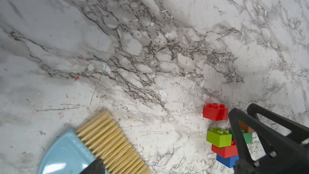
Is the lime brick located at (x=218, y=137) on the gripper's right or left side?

right

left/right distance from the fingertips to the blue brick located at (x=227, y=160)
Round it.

4 in right

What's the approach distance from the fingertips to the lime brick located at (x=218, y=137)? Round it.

5 in

